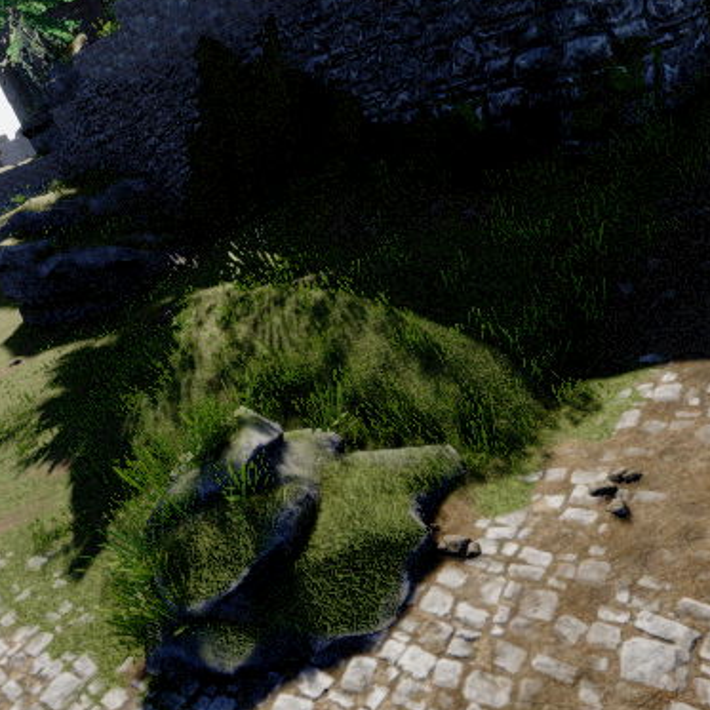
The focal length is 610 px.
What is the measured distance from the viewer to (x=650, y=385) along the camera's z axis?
7.70 metres

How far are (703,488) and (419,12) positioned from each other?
11834 mm

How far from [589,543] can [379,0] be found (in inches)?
509

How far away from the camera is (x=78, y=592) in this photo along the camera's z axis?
7.96 metres

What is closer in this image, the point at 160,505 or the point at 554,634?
the point at 554,634

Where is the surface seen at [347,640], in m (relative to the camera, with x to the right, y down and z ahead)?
(-0.08, 2.96, 5.95)

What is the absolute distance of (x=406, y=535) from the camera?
6.61 m

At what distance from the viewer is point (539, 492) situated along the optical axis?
6.97 meters

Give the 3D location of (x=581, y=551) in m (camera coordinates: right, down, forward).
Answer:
(2.26, 1.99, 5.98)

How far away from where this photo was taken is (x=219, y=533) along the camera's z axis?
672cm

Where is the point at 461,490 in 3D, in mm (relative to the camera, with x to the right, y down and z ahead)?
(1330, 1735, 7543)

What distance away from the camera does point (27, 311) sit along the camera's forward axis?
2230 centimetres

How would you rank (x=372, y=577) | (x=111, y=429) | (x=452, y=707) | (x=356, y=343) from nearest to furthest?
(x=452, y=707)
(x=372, y=577)
(x=356, y=343)
(x=111, y=429)

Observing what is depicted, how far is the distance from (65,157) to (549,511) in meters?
23.9

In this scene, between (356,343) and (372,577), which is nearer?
(372,577)

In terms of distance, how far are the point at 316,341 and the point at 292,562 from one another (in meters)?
5.21

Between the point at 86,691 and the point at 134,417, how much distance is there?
20.0ft

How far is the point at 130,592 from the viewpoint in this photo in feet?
21.0

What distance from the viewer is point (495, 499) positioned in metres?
7.17

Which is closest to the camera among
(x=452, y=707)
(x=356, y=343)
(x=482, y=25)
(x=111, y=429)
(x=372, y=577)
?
(x=452, y=707)

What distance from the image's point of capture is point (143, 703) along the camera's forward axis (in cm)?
601

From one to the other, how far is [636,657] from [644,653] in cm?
7

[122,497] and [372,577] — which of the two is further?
[122,497]
